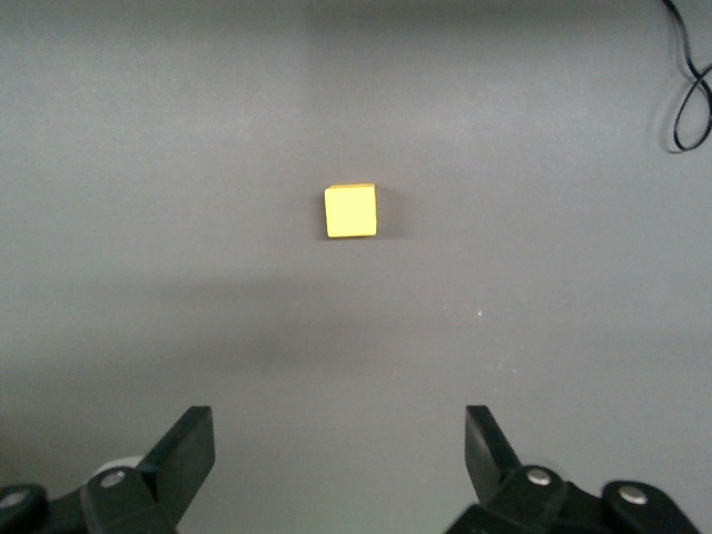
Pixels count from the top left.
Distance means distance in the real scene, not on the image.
The spot at (575,502) lies at a distance from the spot at (243,299) of about 462 millimetres.
Measured in 3D, the distance from the spot at (29,300) to the spot at (389,428) is 484 millimetres.
The spot at (583,27) has a depth from the camera of 435 millimetres.
From where the picture was taken, the spot at (535,412) is about 536 millimetres away.
Between the spot at (575,502) and the spot at (389,428), the more distant from the lens is the spot at (389,428).
The spot at (243,299) sits 521 millimetres from the camera.
The range from the camera to the spot at (29,300) is 537 millimetres.
